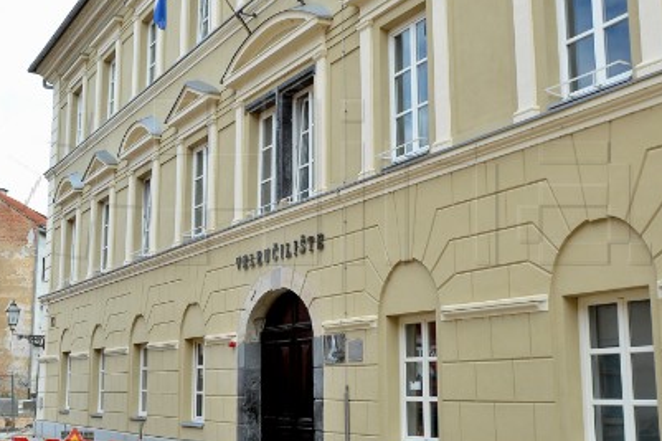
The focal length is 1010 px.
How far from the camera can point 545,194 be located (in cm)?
1000

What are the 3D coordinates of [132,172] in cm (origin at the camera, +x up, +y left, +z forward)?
(104, 429, 2164)

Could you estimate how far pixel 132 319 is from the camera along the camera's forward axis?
21.0 m

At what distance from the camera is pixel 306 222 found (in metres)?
14.3

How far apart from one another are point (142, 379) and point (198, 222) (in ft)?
14.0

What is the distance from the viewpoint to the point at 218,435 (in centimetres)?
1658

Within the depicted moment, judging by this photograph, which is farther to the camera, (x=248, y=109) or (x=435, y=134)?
(x=248, y=109)

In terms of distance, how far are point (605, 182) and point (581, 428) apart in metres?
2.27

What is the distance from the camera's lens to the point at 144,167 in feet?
69.1

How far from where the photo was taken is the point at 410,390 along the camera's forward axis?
1223cm

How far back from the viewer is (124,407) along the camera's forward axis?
21.0m

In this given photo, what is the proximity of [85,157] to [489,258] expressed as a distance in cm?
1723

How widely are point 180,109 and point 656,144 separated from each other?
11374 mm

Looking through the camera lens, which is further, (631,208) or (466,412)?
(466,412)

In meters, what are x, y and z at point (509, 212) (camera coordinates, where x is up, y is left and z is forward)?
(0.09, -1.80, 10.46)

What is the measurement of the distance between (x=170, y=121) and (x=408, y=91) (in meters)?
7.74

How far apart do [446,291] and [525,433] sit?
6.29 feet

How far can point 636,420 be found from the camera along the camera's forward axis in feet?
30.0

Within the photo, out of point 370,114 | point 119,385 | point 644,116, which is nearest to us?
point 644,116

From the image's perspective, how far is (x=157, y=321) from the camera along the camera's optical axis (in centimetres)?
1964

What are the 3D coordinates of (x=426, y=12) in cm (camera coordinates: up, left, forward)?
(247, -113, 1203)

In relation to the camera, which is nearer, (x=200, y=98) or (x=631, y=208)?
(x=631, y=208)

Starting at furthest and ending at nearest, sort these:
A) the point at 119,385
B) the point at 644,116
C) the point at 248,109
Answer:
the point at 119,385 > the point at 248,109 > the point at 644,116
